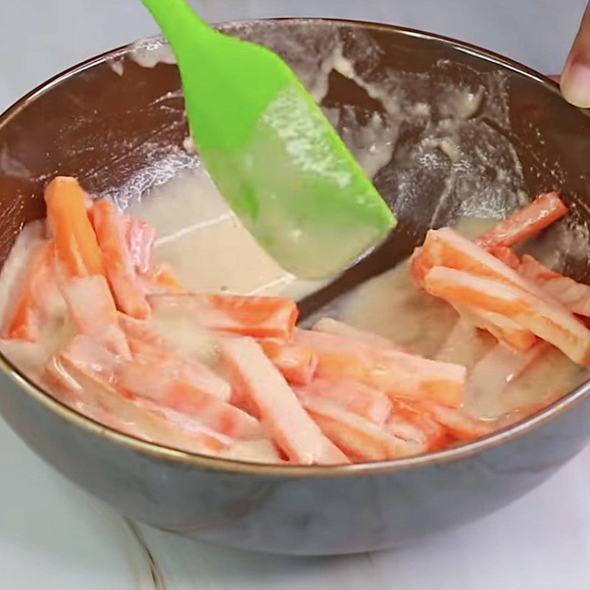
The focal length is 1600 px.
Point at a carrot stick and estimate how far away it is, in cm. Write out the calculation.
Position in the image: (122, 411)
Edges: (54, 358), (222, 453)
Size in the image = sqrt((222 - 54)^2 + (453 - 358)^2) = 193 px
Real size ≈ 6.8 cm
Depth = focal length * real size / size in the image = 1600 * 6.8 / 193 = 56.4 cm
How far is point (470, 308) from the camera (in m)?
0.639
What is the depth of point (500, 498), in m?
0.534
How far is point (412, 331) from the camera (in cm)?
66.3
